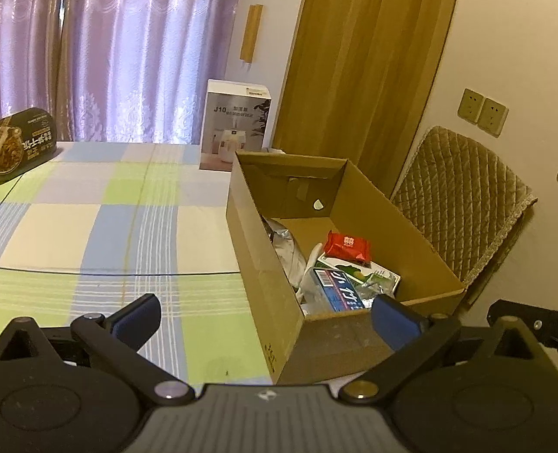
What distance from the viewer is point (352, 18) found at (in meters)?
0.70

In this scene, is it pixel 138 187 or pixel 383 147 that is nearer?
pixel 138 187

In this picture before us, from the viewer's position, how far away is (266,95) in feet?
2.11

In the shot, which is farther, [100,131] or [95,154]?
[100,131]

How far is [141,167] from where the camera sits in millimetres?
651

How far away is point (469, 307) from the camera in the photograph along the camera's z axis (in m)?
0.81

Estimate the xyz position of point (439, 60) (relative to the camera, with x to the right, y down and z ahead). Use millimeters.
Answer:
(522, -530, 851)

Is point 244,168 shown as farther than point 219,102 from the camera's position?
No

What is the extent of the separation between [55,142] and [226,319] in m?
0.58

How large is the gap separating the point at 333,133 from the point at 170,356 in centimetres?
76.1

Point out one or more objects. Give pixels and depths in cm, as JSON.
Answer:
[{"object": "white carton", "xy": [236, 129], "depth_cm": 65.6}, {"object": "red packet", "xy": [348, 246], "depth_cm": 44.3}, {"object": "blue-labelled pack", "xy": [338, 296], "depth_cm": 34.3}, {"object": "foil bag", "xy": [286, 246], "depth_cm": 42.9}, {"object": "quilted chair", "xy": [464, 198], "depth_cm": 76.6}, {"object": "green-and-white carton", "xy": [360, 274], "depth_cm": 42.7}]

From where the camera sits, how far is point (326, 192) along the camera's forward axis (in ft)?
1.97

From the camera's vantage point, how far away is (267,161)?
20.64 inches

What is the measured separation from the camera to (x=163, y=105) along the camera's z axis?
145.2 cm

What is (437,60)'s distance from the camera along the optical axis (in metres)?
0.85

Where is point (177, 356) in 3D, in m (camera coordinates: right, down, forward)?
(-0.113, 0.148, 0.334)

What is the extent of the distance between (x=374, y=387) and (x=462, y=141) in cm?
91.2

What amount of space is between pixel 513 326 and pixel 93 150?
81.4 centimetres
